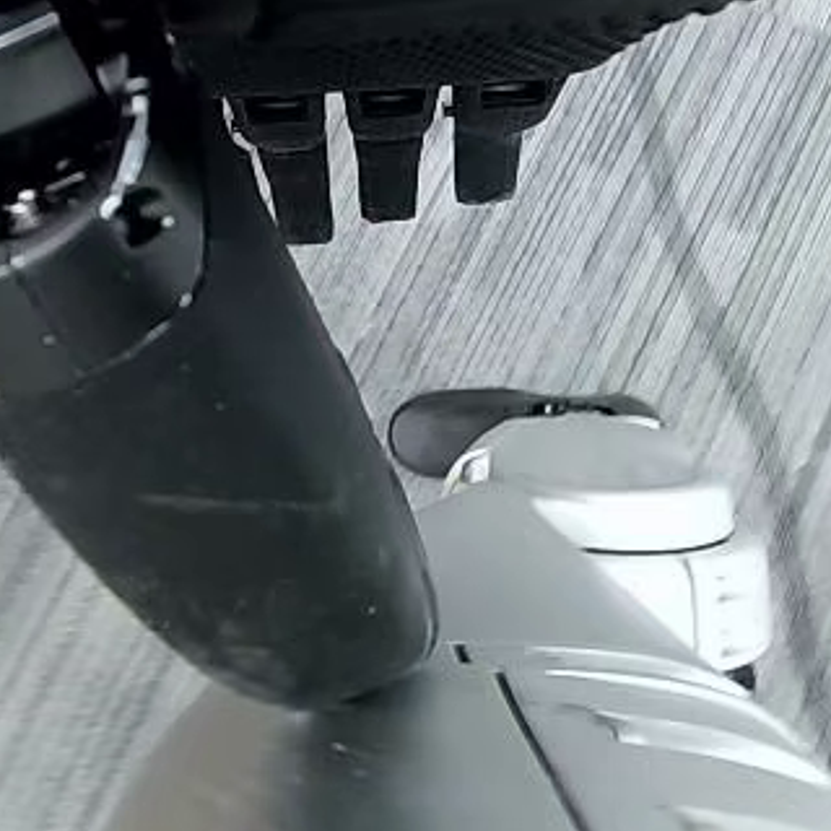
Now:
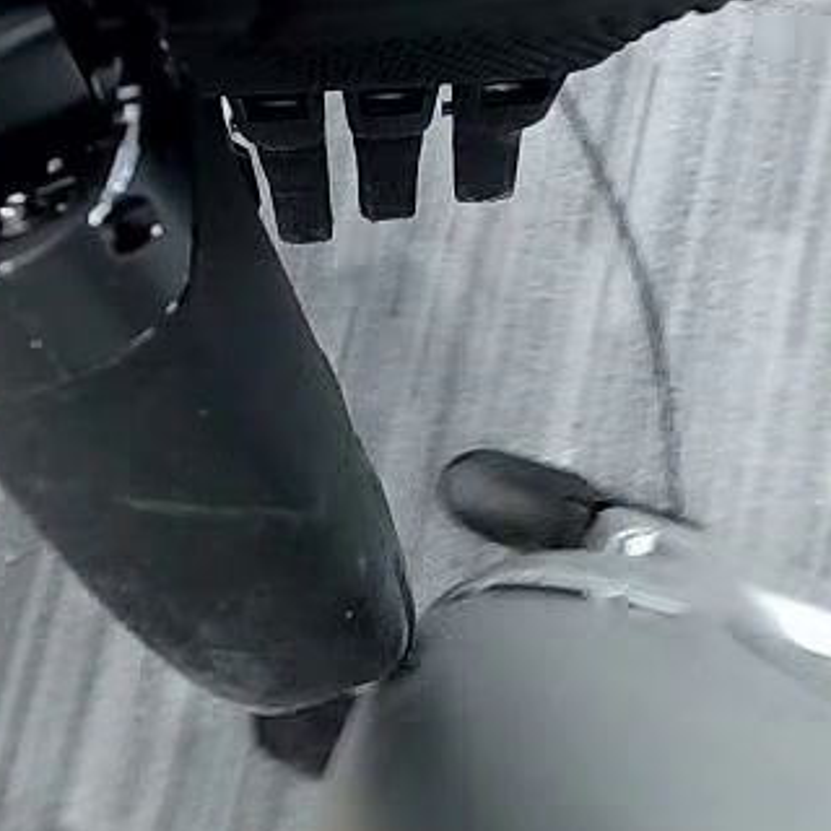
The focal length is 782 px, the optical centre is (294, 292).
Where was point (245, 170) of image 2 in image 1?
on the gripper
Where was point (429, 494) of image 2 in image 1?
hidden
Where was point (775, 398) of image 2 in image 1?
[556, 316]
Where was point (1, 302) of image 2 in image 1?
on the gripper
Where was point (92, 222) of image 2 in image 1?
moved
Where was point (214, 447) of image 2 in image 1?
on the gripper
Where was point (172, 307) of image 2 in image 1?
on the gripper
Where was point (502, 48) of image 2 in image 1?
on the gripper
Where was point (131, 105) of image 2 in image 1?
on the gripper
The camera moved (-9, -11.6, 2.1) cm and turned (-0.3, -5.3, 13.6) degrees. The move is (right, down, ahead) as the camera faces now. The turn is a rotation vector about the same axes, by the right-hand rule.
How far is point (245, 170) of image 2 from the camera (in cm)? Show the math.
Match in image 1: it moves with the camera, so can't triangulate
Estimated depth: about 8.5 cm
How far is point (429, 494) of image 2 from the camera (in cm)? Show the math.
Match in image 1: hidden, so can't triangulate
Estimated depth: about 60.0 cm
